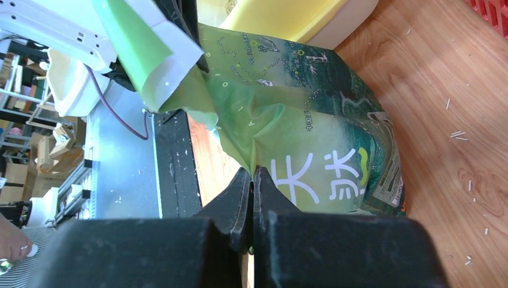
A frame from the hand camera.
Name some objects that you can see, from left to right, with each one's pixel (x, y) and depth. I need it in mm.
cardboard box: [69, 138]; 2317 mm
white plastic container: [73, 91]; 915 mm
yellow plastic bin: [326, 24]; 284 mm

